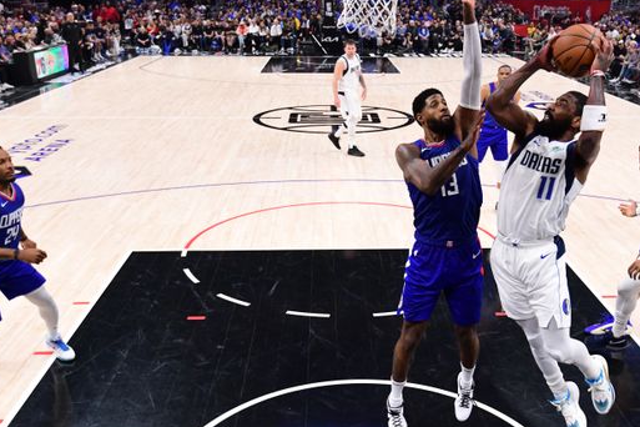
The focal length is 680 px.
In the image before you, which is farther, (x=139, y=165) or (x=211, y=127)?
(x=211, y=127)

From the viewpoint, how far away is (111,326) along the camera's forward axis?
5.43m

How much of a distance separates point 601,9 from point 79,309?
33.3 metres

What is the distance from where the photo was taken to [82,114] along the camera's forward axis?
13.9m

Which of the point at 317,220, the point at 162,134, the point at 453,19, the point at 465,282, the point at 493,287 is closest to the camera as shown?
the point at 465,282

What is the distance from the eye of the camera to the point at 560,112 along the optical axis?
3394mm

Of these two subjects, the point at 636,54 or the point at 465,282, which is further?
the point at 636,54

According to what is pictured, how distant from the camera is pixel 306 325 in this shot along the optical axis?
5349 mm

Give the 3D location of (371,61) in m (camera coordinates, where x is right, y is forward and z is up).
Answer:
(1.69, 22.43, 4.97)

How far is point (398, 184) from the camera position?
9085 millimetres

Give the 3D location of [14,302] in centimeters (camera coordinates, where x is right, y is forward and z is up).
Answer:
(-260, 595, -76)

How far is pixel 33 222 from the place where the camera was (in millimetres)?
7831

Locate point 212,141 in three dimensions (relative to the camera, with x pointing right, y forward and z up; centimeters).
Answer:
(-179, 1163, 120)

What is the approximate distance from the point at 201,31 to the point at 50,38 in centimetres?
713

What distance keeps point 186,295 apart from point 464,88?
3398mm

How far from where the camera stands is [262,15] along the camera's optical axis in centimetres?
2620

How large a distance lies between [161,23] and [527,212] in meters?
24.3

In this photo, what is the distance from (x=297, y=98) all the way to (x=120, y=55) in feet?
36.2

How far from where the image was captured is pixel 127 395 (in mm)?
4520

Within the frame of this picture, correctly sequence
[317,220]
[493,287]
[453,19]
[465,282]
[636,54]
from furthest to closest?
[453,19] → [636,54] → [317,220] → [493,287] → [465,282]

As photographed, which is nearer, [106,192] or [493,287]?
[493,287]

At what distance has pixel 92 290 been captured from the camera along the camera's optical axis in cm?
609

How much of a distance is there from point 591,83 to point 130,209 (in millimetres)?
6264
